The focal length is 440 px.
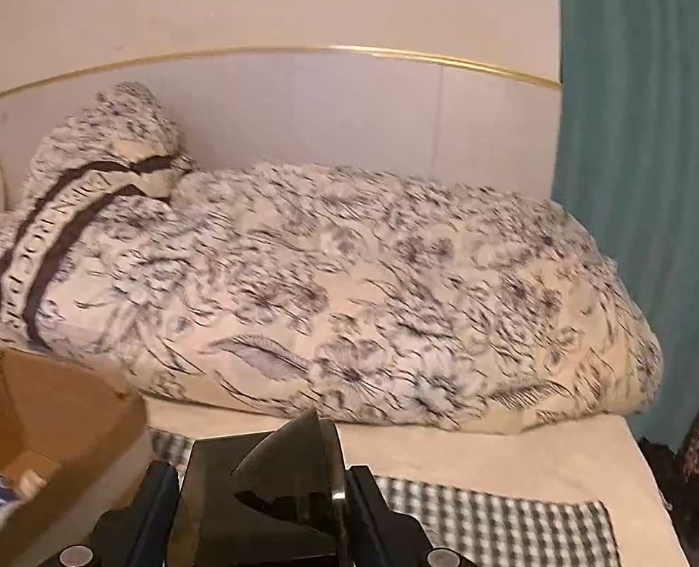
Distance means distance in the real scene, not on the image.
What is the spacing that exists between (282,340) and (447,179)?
81.1 cm

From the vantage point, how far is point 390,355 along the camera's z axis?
1.775ft

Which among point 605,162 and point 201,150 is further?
point 201,150

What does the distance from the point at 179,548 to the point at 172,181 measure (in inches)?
37.57

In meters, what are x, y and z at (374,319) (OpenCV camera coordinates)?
(0.032, 0.046, 0.568)

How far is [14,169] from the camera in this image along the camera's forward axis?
137.5cm

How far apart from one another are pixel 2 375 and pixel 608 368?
2.613ft

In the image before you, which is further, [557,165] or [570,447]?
[557,165]

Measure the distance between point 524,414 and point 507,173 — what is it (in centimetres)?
78.3

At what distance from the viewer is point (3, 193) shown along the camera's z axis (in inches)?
55.33

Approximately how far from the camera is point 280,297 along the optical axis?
0.56m

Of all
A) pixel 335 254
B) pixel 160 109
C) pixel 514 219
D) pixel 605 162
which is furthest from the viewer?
pixel 605 162

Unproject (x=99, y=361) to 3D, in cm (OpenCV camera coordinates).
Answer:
(-33.7, 9.9, 52.4)

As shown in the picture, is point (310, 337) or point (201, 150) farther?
point (201, 150)

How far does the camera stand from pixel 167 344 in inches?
20.54

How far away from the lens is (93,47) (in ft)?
3.88

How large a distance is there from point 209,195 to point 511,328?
566 millimetres

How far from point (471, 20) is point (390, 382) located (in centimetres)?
101.5

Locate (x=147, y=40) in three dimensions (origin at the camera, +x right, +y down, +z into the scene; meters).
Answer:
(-0.583, -0.813, 1.159)

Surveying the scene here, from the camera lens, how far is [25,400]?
374 mm

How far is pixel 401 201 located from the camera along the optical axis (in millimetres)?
773

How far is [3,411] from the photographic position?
373mm

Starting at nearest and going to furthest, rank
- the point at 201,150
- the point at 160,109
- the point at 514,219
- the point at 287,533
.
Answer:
the point at 287,533
the point at 514,219
the point at 160,109
the point at 201,150
